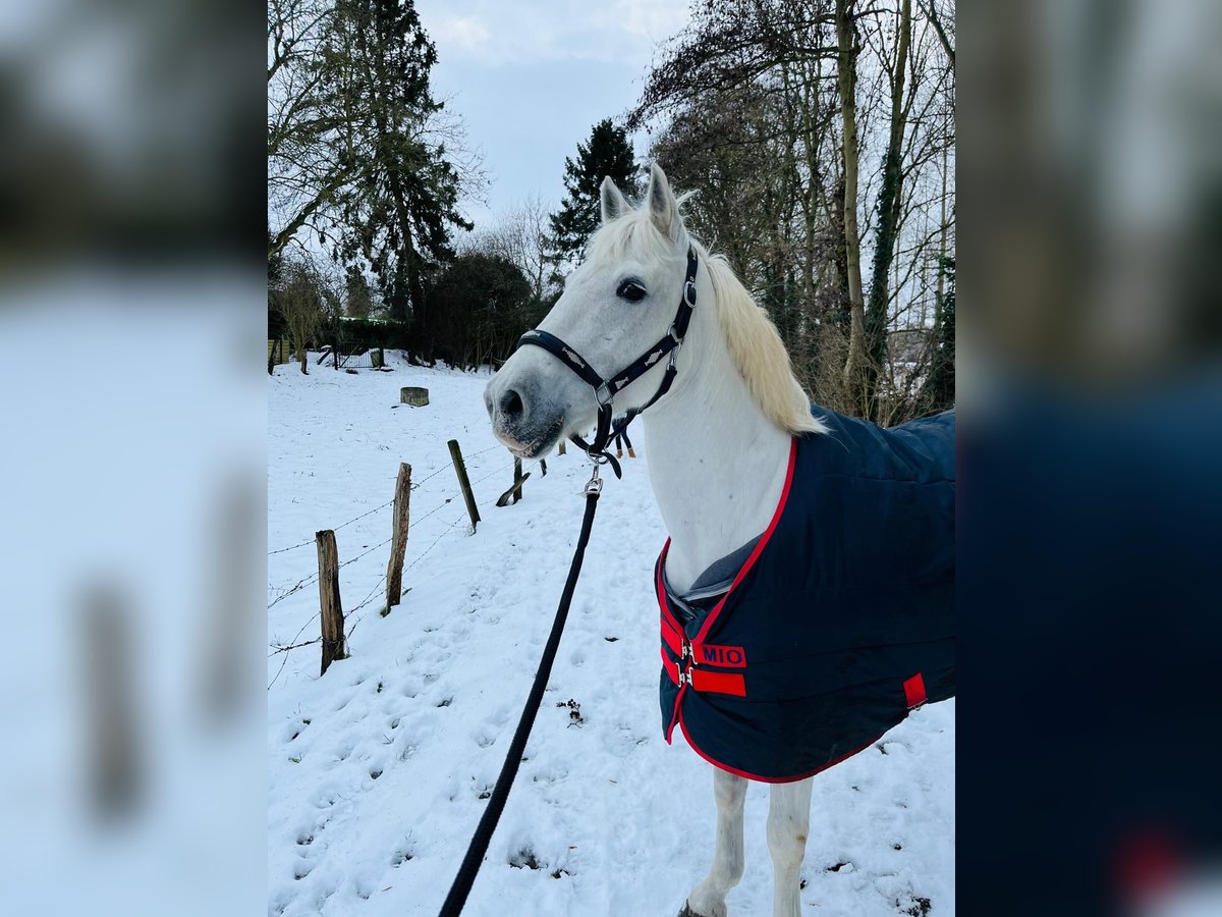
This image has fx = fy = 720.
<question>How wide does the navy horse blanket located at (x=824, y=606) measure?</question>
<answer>0.97 metres</answer>
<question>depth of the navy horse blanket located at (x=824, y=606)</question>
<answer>1.61 metres</answer>
